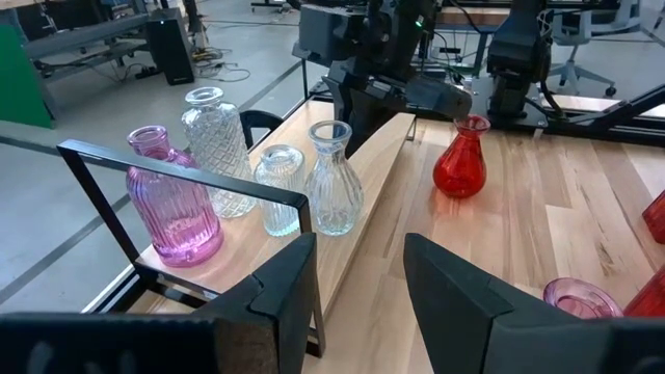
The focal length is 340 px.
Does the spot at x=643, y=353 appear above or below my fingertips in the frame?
In the frame, the spot at x=643, y=353 is below the fingertips.
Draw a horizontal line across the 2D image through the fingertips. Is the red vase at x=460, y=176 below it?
No.
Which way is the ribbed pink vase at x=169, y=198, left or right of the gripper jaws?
Relative to the gripper, the ribbed pink vase at x=169, y=198 is on the left.
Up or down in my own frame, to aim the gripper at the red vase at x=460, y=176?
To aim directly at the red vase at x=460, y=176, the end effector must shift, in its own frame, down.
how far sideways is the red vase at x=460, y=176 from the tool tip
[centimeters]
For the fingers to line up with the red vase at x=460, y=176, the hand should shift 15.2 centimeters right.
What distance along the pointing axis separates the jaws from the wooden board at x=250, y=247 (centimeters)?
Moving straight along its axis, the tool tip reaches the level of the wooden board at x=250, y=247 after 20.0 centimeters.
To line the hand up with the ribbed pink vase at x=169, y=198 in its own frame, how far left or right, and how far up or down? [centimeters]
To line the gripper up with the ribbed pink vase at x=169, y=198 in its own frame, it should move 15.1 centimeters left and 5.0 centimeters down.
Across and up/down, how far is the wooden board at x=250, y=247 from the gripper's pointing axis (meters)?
The alignment correction needed for the wooden board at x=250, y=247 in the gripper's own frame is 0.095 meters left and 0.114 meters down.
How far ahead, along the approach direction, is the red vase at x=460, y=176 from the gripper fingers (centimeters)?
The approach depth from the fingertips to the red vase at x=460, y=176 is about 31.9 centimeters.
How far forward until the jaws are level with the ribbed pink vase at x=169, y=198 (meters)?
The gripper's remaining advance to be level with the ribbed pink vase at x=169, y=198 is 0.169 meters.
